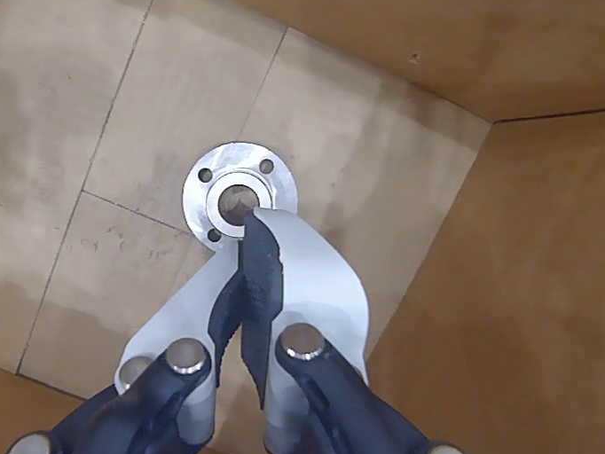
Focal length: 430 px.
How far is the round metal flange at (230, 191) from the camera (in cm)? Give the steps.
Real span ≈ 5.4 cm
Opposite edges: (184, 215), (284, 165)
Span in the image = √((284 - 184)² + (215 - 165)²) = 112 px
Distance = focal length × real span / span in the image = 430 × 5.4 / 112 = 20.7 cm
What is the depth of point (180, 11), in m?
0.195
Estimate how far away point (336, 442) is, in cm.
7.4
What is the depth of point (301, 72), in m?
0.200
